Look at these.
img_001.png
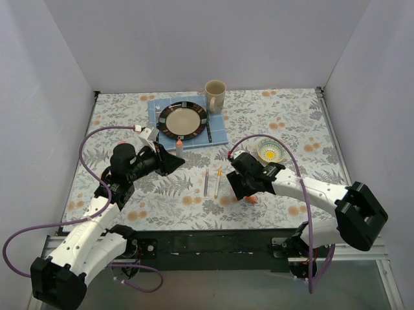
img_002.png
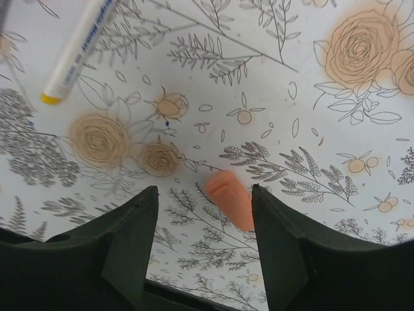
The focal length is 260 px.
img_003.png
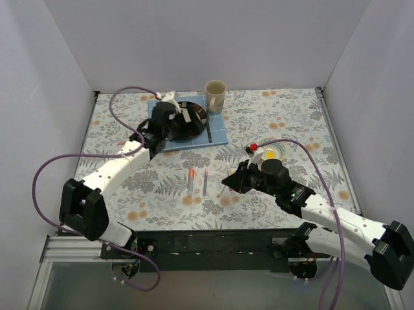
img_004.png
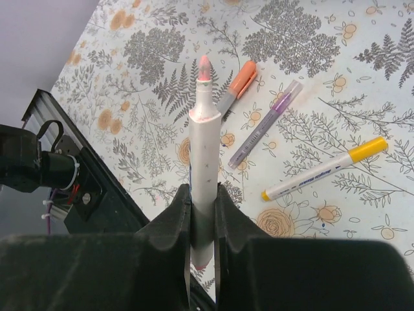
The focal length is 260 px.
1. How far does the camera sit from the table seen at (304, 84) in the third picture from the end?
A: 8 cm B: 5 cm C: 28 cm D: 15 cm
D
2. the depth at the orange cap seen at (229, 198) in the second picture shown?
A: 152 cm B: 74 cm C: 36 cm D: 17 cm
D
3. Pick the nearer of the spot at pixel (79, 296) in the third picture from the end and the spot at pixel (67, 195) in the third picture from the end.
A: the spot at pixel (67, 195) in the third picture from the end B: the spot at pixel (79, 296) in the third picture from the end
B
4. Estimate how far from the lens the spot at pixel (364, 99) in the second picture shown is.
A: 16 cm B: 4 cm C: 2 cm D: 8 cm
A
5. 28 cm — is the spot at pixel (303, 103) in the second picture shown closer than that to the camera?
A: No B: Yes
B
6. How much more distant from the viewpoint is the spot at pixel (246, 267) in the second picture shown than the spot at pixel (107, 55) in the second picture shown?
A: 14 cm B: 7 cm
B
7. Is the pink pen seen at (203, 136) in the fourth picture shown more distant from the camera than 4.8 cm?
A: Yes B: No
A
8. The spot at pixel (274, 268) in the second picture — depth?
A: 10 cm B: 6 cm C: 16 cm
A
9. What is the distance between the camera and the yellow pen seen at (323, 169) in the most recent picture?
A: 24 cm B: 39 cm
A
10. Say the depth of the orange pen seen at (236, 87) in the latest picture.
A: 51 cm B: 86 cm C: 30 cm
C
